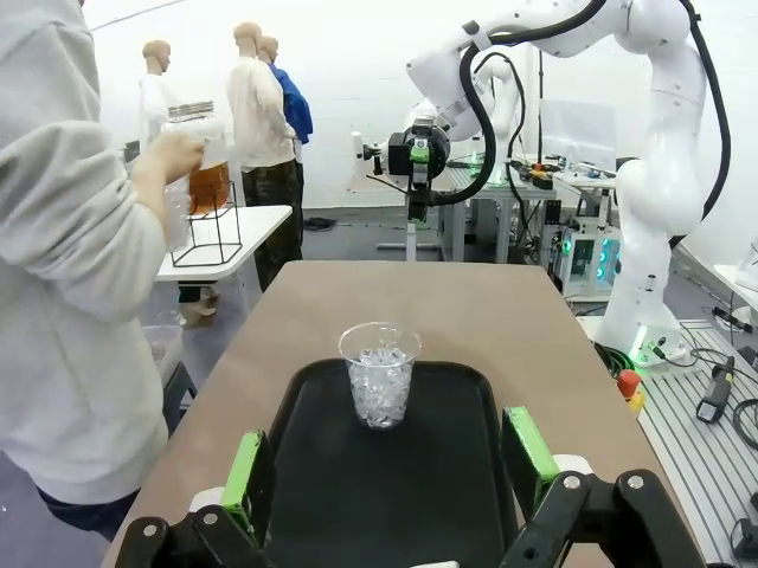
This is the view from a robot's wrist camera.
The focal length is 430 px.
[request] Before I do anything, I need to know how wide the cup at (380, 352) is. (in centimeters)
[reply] Best guess: 7.2 centimeters.
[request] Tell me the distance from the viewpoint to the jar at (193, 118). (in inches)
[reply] It's roughly 32.4 inches from the lens.
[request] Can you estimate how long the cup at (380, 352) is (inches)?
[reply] About 4.8 inches.
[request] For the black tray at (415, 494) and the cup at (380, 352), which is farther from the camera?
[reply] Looks like the cup.
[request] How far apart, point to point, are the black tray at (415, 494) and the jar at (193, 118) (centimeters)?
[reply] I get 86.7 centimeters.
